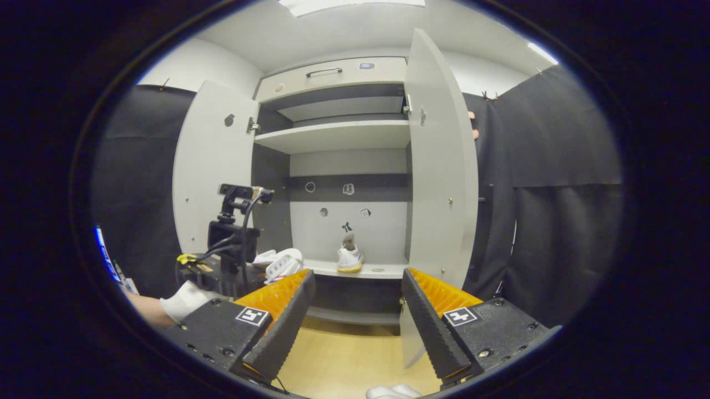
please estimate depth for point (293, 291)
About 4.2 in.
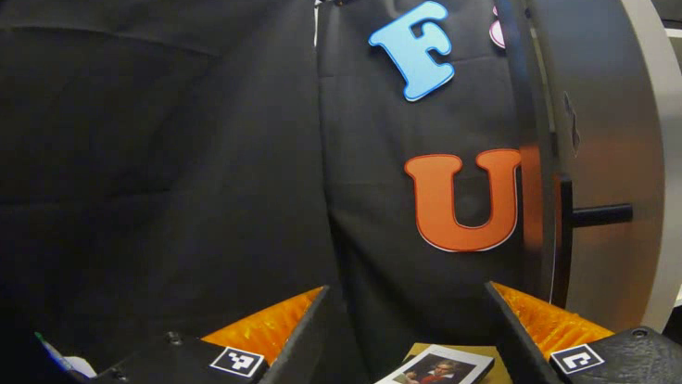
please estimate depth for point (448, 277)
About 30.5 in.
